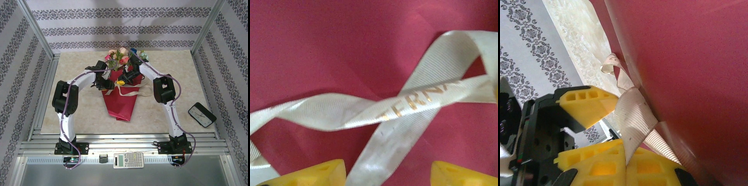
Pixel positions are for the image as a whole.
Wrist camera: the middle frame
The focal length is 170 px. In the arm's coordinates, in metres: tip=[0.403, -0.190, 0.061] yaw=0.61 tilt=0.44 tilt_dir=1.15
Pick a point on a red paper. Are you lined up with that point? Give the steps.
Red paper: at (337, 39)
Where the gripper would land: (369, 141)
Gap right in the image ≈ -0.019 m
Gap up in the image ≈ 0.071 m
Image right, in the arm's axes = (cos(yaw), sin(yaw)) = (cos(0.61), sin(0.61)) = (0.820, 0.573)
Image up, in the arm's axes = (-sin(yaw), cos(yaw)) = (-0.573, 0.820)
Move = gap right × image right + gap up × image up = -0.019 × (0.820, 0.573) + 0.071 × (-0.573, 0.820) = (-0.056, 0.047) m
New position = tip + move = (0.403, -0.190) + (-0.056, 0.047) = (0.347, -0.143) m
Length of the move = √((-0.056)² + 0.047²) = 0.073 m
Lined up (within 0.02 m)? 0.073 ≥ 0.02, so no
